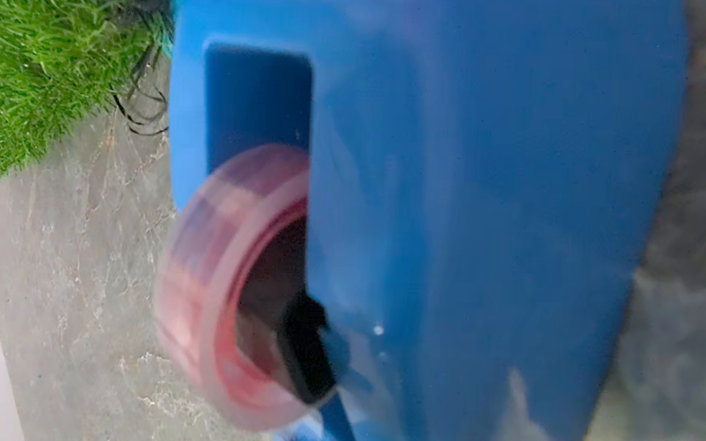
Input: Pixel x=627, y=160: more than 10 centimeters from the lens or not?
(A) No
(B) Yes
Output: (A)
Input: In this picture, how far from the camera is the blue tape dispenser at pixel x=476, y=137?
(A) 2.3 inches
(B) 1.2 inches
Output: (A)
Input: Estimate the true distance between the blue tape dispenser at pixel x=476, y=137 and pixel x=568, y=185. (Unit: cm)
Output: 1.8 centimeters.
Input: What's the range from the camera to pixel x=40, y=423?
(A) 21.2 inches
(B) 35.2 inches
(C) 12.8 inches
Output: (A)
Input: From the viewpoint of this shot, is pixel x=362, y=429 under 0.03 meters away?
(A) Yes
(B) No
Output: (B)
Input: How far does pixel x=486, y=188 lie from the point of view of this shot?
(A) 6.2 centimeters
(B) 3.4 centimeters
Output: (A)
